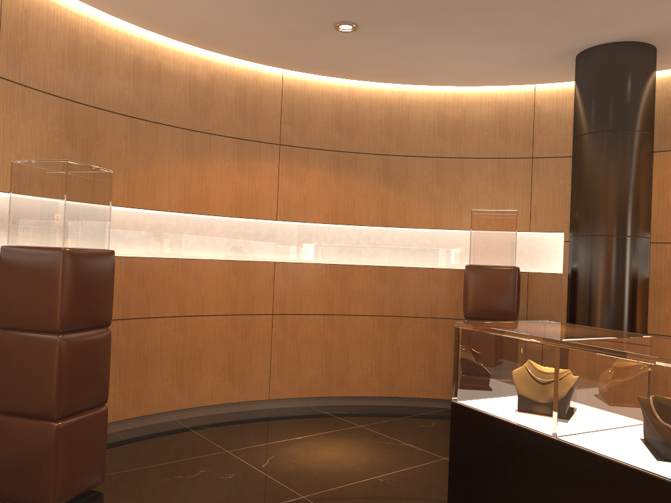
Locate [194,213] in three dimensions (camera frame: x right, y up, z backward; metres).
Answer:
(-1.27, 0.34, -5.23)

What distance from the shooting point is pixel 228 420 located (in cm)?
527

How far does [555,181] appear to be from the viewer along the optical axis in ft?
18.9

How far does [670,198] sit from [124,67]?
486 cm

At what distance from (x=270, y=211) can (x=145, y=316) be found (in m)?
1.54

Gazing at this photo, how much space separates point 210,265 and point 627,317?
3.55m

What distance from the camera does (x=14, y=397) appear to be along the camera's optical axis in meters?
3.30

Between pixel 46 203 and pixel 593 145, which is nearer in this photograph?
pixel 46 203

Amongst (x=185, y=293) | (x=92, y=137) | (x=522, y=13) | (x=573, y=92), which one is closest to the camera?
(x=522, y=13)

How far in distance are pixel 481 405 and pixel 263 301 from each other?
334cm

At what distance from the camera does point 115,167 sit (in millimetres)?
4670

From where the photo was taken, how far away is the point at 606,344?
2.13 m

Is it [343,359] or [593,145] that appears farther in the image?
[343,359]

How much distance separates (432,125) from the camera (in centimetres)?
603

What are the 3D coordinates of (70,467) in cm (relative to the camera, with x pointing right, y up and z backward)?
(-152, -124, -334)

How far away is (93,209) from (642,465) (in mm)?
3098

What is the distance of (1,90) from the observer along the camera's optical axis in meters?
3.82

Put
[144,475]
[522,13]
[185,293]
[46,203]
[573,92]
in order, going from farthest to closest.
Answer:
[573,92] → [185,293] → [522,13] → [144,475] → [46,203]

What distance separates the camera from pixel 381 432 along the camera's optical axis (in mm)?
5076

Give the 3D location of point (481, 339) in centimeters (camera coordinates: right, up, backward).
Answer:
(65, -39, -259)

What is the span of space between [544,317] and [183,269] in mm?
3508

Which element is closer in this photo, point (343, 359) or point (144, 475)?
point (144, 475)

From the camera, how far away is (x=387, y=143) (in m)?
6.01
